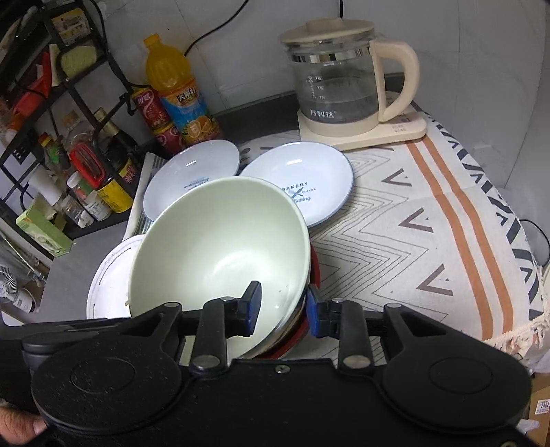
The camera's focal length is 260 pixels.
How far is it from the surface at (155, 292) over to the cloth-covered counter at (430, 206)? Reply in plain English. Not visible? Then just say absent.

0.338 m

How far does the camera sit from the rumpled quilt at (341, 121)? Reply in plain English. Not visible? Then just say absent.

absent

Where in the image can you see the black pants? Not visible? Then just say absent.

absent

